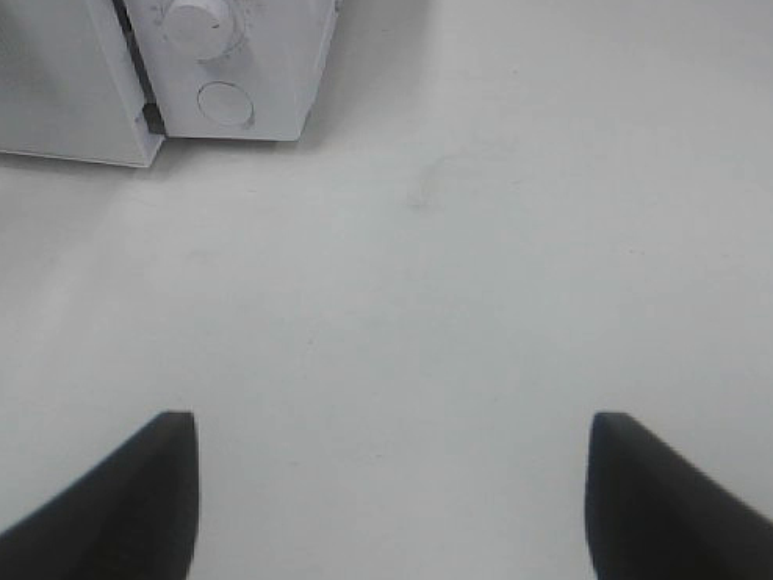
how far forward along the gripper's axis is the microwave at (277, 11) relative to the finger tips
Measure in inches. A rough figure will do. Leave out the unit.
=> 15
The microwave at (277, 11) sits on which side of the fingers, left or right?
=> left
